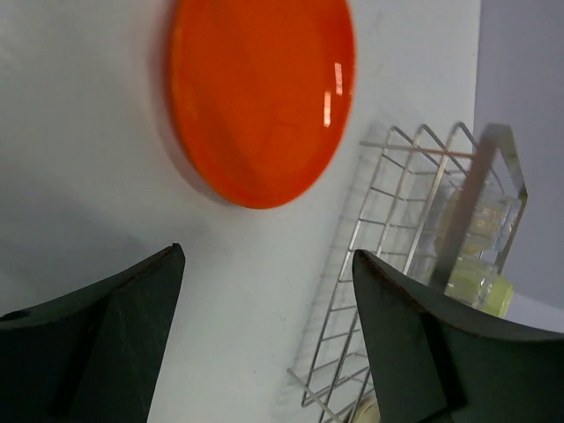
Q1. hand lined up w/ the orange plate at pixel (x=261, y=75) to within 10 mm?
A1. no

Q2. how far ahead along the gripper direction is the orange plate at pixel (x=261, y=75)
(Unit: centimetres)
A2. approx. 10.6 cm

